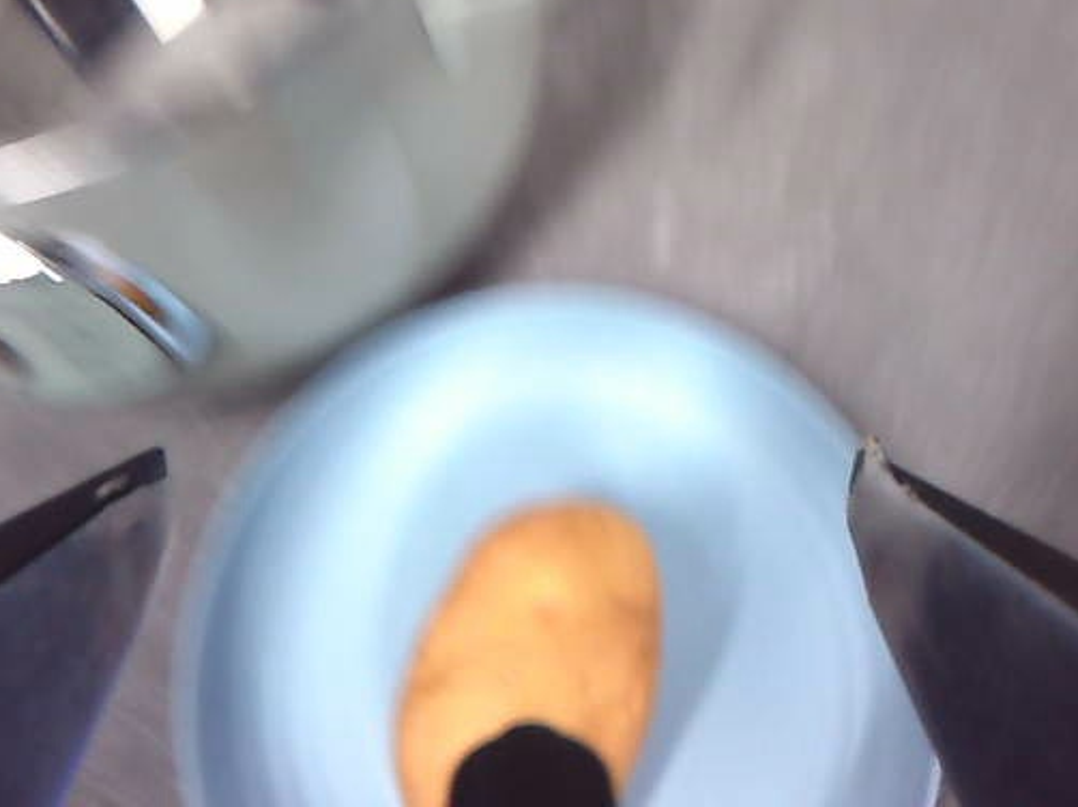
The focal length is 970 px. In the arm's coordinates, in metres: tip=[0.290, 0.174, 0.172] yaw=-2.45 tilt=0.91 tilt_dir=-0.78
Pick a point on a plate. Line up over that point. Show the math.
Plate: at (490, 404)
Spot straight below the gripper: (566, 635)
Offset right in the image ≈ -0.027 m
Offset up in the image ≈ 0.081 m
Image right, in the arm's axes = (cos(yaw), sin(yaw)) = (cos(-2.45), sin(-2.45)) = (-0.770, -0.638)
Image up, in the arm's axes = (-sin(yaw), cos(yaw)) = (0.638, -0.770)
Move = offset right × image right + offset up × image up = -0.027 × (-0.770, -0.638) + 0.081 × (0.638, -0.770) = (0.072, -0.045) m
Goal = tip + move = (0.290, 0.174) + (0.072, -0.045) = (0.362, 0.129) m
Distance to move = √(0.072² + (-0.045)²) = 0.085 m
Lined up already (within 0.02 m)? 0.085 ≥ 0.02, so no
